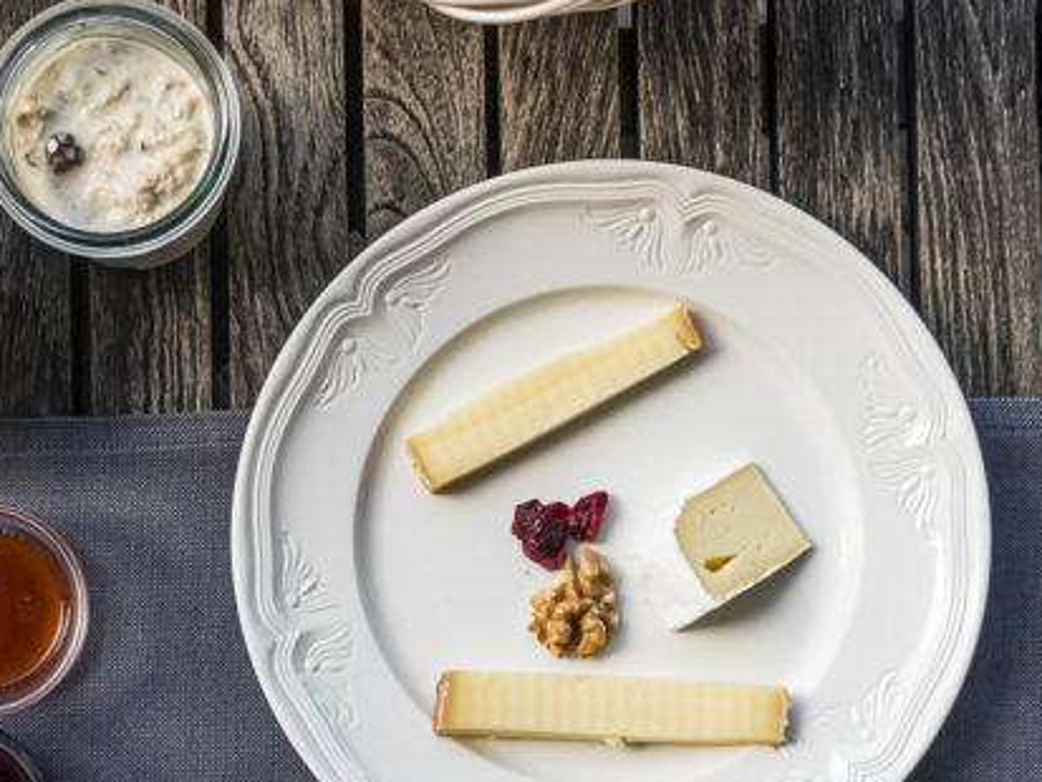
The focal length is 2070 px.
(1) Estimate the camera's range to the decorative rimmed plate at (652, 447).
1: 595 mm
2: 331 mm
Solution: 1
